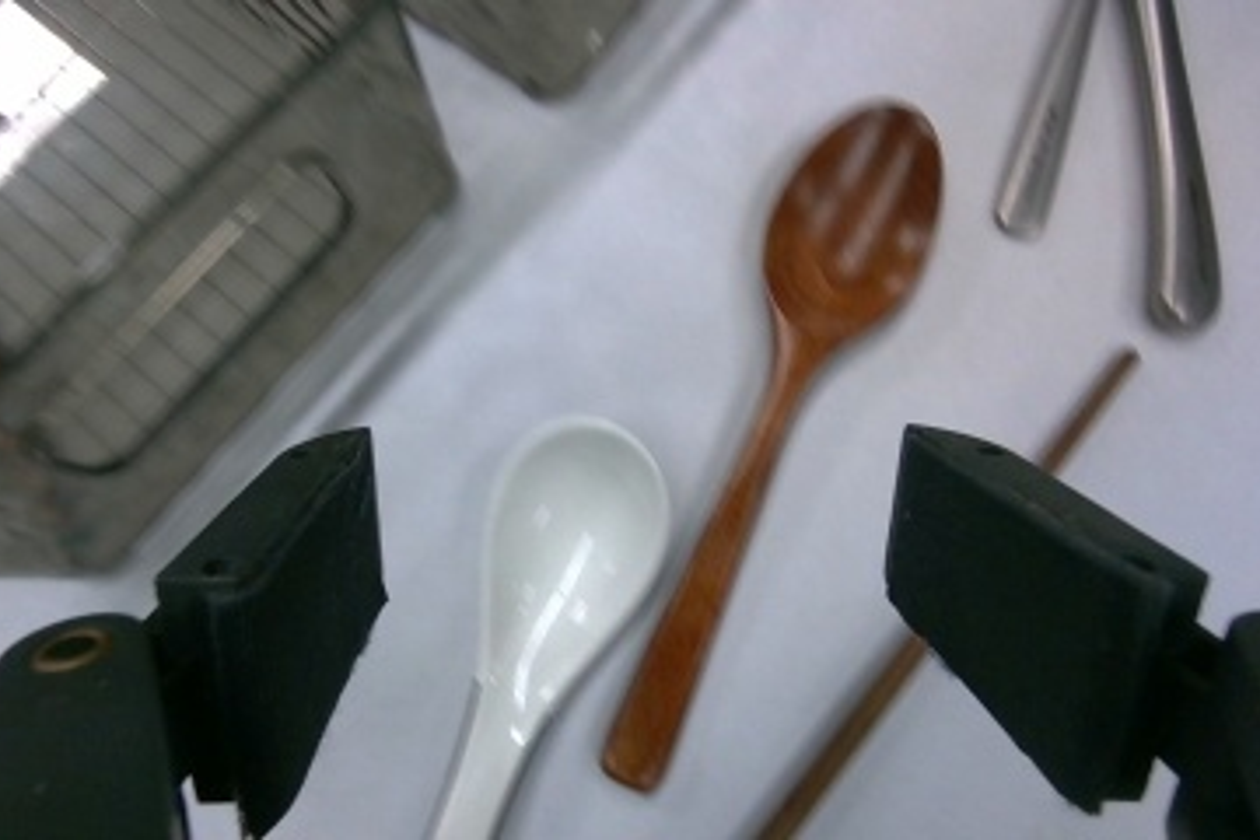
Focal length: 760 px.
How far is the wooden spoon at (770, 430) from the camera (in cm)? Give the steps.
Physical span ≈ 18.1 cm
Edges: (628, 786), (900, 107)
Apparent span = √((900 - 628)² + (786 - 107)²) = 731 px
Depth = focal length · physical span / apparent span = 760 · 18.1 / 731 = 18.8 cm
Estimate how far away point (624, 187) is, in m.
0.215
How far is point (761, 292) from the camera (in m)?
0.206
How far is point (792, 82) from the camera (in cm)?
22.0
